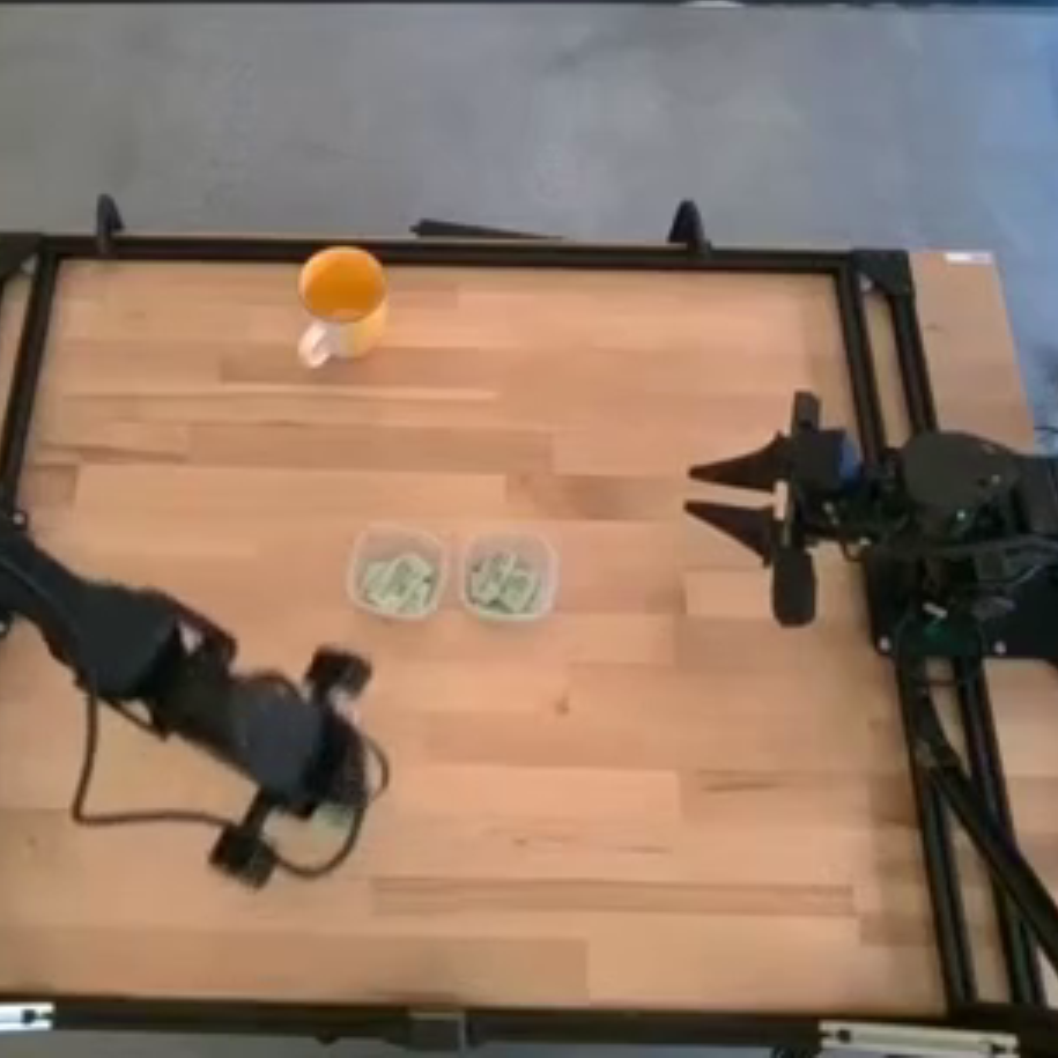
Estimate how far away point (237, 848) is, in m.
0.79
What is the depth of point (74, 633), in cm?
70.5
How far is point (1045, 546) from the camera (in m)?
0.80
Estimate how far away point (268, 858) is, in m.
0.78
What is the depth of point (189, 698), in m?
0.72
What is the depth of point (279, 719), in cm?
70.1
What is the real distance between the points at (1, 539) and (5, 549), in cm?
0.7
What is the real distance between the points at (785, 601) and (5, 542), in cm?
54.9
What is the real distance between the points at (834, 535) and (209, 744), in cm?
49.1
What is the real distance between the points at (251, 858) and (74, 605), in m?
0.23
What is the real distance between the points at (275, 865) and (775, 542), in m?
0.44
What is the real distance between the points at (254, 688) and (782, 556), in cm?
40.0
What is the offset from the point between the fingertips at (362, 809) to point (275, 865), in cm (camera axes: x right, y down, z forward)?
-5.6, 0.8, -9.3
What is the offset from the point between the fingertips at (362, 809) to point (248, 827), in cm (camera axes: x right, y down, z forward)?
-7.8, -1.6, -8.3
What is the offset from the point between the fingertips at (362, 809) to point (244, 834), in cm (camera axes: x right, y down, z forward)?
-8.0, -1.2, -8.5
